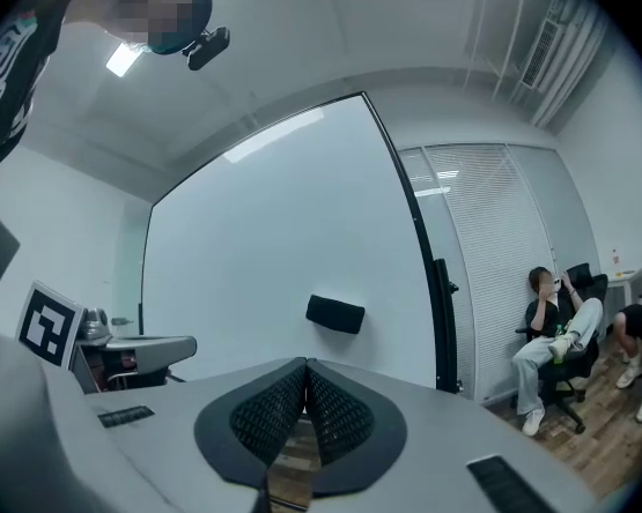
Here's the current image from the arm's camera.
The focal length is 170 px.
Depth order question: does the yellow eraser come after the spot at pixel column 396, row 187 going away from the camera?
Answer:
I'd need a view that shows the yellow eraser, and this one doesn't.
How much distance separates the camera from the spot at pixel column 178, row 192 (centimeters)?
Answer:
about 64.2 centimetres
distance camera the eraser
Answer in centimeters.
Answer:
about 30.5 centimetres
Need the farther of the spot at pixel column 223, row 148 and the spot at pixel column 381, row 283 from the camera.
Answer:
the spot at pixel column 223, row 148
